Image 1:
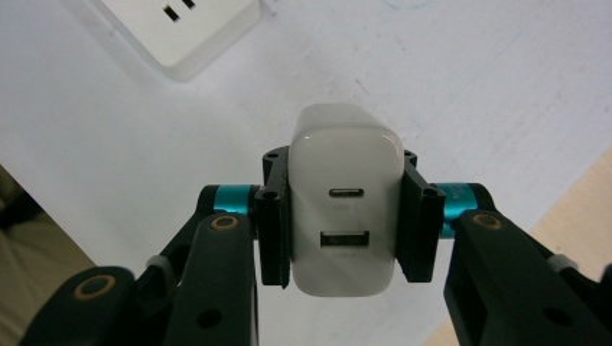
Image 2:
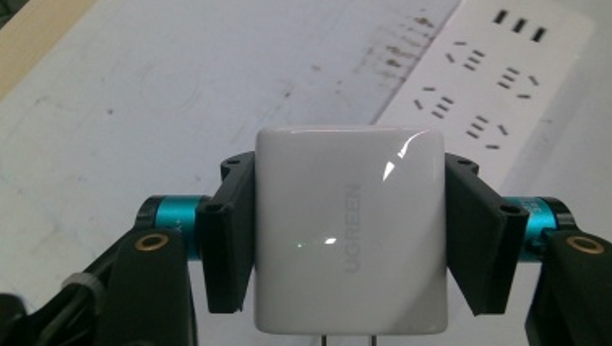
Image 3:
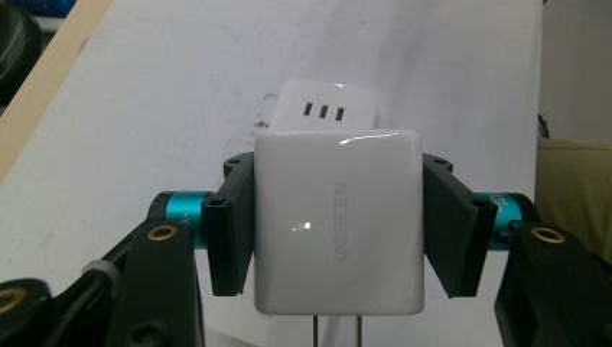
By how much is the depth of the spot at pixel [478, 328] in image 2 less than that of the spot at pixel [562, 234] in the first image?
0.043 meters

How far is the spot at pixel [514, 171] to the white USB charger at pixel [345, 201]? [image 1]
0.234 meters

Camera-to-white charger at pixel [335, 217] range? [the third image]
0.091 meters

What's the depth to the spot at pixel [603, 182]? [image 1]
0.266 meters

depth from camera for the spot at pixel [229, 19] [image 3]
0.367 meters

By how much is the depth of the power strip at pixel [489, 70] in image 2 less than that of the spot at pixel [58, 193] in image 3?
0.083 meters

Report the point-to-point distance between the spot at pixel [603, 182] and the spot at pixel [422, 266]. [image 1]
0.287 meters

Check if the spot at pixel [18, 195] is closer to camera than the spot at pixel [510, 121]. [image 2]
no

